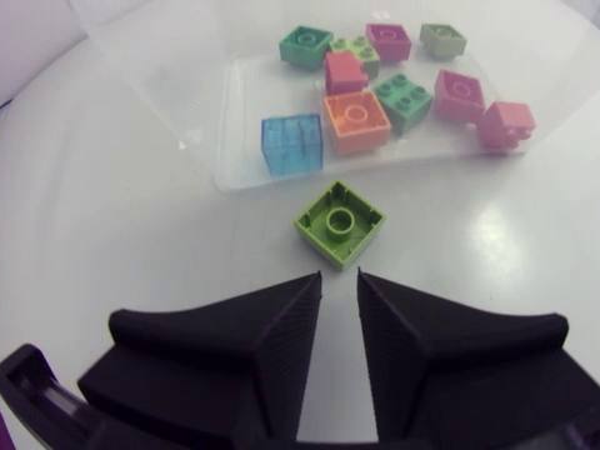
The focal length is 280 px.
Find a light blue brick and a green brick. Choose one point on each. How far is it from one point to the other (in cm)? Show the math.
Light blue brick: at (290, 133), depth ≈ 14.3 cm
Green brick: at (340, 223), depth ≈ 14.0 cm
Difference in the image plane ≈ 5.3 cm
Depth difference = 14.3 − 14.0 = 0.3 cm
Distance = √(difference in the image plane² + depth difference²) = √(5.3² + 0.3²) = 5.3 cm
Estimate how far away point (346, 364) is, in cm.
12.4
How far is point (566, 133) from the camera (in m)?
0.20
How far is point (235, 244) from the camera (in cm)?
14.8
